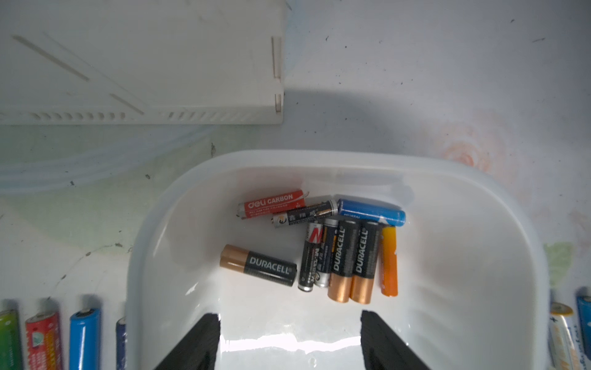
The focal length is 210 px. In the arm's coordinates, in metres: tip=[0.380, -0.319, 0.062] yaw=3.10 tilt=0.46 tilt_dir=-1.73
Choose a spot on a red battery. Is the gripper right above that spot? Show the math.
Red battery: pixel (284, 202)
Spot straight below the gripper: (286, 282)
Gap right in the picture ~ -0.002 m
Gap up in the picture ~ 0.046 m
Picture right, in the arm's axes = (cos(yaw), sin(yaw)) = (cos(3.10), sin(3.10)) = (-0.999, 0.042)
Picture up, in the arm's axes = (-sin(yaw), cos(yaw)) = (-0.042, -0.999)
Move = gap right * picture right + gap up * picture up = -0.002 * (-0.999, 0.042) + 0.046 * (-0.042, -0.999) = (0.000, -0.046) m
New position = tip + move = (0.380, -0.319) + (0.000, -0.046) = (0.380, -0.365) m
Length of the move = sqrt(0.000**2 + (-0.046)**2) = 0.046 m
Lined up (within 0.02 m)? 0.046 >= 0.02, so no
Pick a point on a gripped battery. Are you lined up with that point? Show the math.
Gripped battery: pixel (323, 210)
Spot straight below the gripper: (286, 282)
Gap right in the picture ~ 0.023 m
Gap up in the picture ~ 0.041 m
Picture right, in the arm's axes = (cos(yaw), sin(yaw)) = (cos(3.10), sin(3.10)) = (-0.999, 0.042)
Picture up, in the arm's axes = (-sin(yaw), cos(yaw)) = (-0.042, -0.999)
Move = gap right * picture right + gap up * picture up = 0.023 * (-0.999, 0.042) + 0.041 * (-0.042, -0.999) = (-0.025, -0.040) m
New position = tip + move = (0.380, -0.319) + (-0.025, -0.040) = (0.355, -0.359) m
Length of the move = sqrt((-0.025)**2 + (-0.040)**2) = 0.047 m
Lined up (within 0.02 m)? 0.047 >= 0.02, so no
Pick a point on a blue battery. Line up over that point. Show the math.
Blue battery: pixel (351, 208)
Spot straight below the gripper: (286, 282)
Gap right in the picture ~ 0.041 m
Gap up in the picture ~ 0.042 m
Picture right, in the arm's axes = (cos(yaw), sin(yaw)) = (cos(3.10), sin(3.10)) = (-0.999, 0.042)
Picture up, in the arm's axes = (-sin(yaw), cos(yaw)) = (-0.042, -0.999)
Move = gap right * picture right + gap up * picture up = 0.041 * (-0.999, 0.042) + 0.042 * (-0.042, -0.999) = (-0.043, -0.040) m
New position = tip + move = (0.380, -0.319) + (-0.043, -0.040) = (0.337, -0.359) m
Length of the move = sqrt((-0.043)**2 + (-0.040)**2) = 0.059 m
Lined up to begin with (within 0.02 m)? 0.059 >= 0.02, so no
